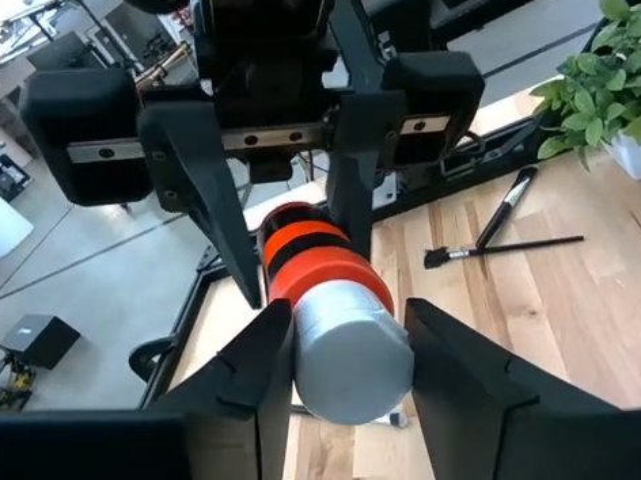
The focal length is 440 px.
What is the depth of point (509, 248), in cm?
43.1
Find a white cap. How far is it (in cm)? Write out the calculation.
Position in the image: (355, 355)
Edge pixels: (352, 282), (355, 423)
Span in pixels = sqrt((355 - 352)**2 + (423 - 282)**2) = 141 px
True span ~ 3.1 cm
Depth = focal length * true span / span in pixels = 440 * 3.1 / 141 = 9.7 cm
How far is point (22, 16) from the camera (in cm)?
486.9
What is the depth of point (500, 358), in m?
0.07
